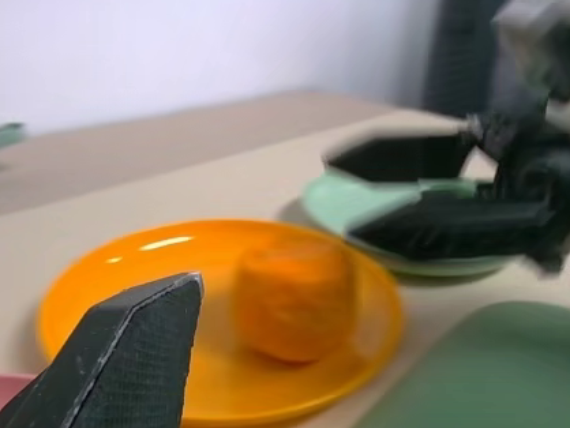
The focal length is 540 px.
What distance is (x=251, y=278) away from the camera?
0.269 meters

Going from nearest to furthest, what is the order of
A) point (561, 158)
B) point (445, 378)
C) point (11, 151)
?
point (561, 158) < point (445, 378) < point (11, 151)

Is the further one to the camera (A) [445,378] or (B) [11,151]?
(B) [11,151]

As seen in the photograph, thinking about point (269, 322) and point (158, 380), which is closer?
point (158, 380)

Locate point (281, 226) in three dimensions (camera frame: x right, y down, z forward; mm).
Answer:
(-2, 10, 387)

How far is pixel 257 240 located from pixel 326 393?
151 mm

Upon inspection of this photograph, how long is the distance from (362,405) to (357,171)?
12.7 cm

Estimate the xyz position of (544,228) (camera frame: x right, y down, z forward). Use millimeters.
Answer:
(108, 6, 215)

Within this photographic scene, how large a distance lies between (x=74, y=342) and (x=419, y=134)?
24.9 cm

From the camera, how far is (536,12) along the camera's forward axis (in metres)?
0.216

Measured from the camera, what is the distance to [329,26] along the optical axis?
946 millimetres

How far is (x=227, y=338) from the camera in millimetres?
297

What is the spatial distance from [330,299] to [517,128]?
122 mm

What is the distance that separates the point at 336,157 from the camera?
0.304 metres

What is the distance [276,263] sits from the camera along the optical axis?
27.0 cm

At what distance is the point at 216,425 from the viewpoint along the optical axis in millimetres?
228

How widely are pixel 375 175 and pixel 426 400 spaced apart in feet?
0.408

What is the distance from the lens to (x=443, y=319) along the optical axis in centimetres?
32.1

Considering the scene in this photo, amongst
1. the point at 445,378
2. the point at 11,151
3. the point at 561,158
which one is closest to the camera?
the point at 561,158

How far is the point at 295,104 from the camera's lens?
0.847 metres

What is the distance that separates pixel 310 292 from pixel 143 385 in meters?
0.190

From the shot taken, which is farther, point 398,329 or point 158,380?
point 398,329

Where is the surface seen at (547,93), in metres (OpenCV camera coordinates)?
(0.118, -0.055, 0.235)
